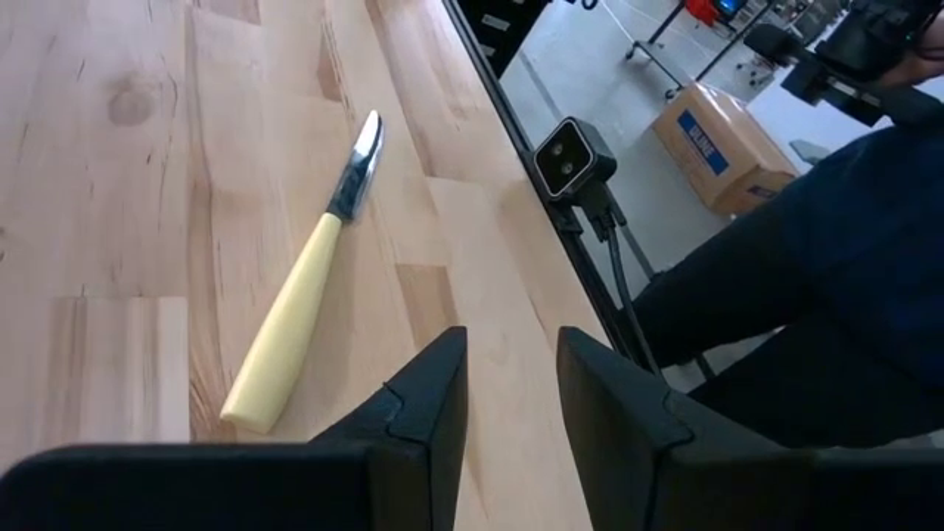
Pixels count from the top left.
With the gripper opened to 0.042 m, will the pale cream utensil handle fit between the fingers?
yes
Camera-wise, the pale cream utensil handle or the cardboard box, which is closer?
Should be the pale cream utensil handle.
